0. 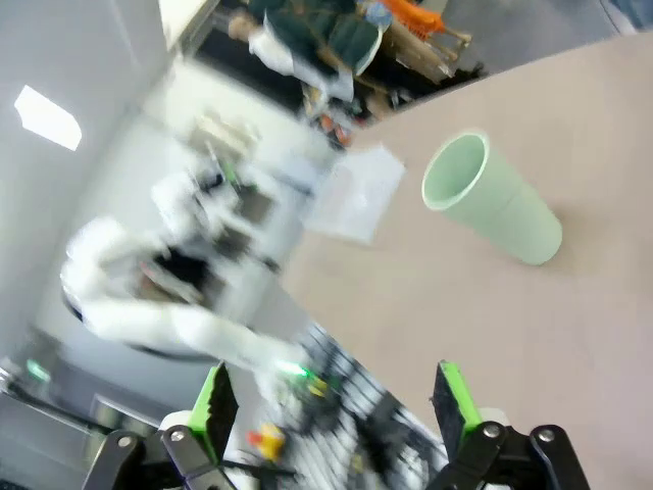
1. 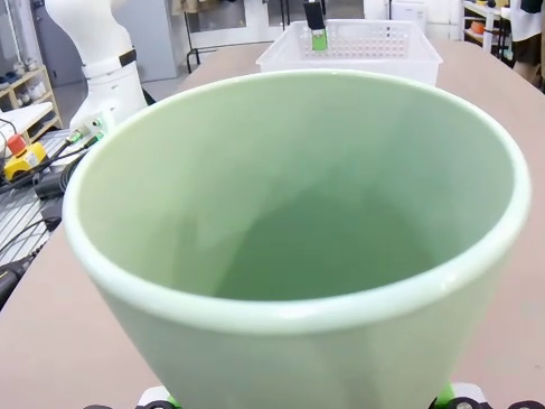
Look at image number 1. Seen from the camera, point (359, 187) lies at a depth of 12.3 cm.
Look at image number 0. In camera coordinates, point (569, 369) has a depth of 29.3 cm.
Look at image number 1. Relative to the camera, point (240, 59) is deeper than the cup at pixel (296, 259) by 62.4 cm.
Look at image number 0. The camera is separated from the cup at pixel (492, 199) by 30.9 cm.
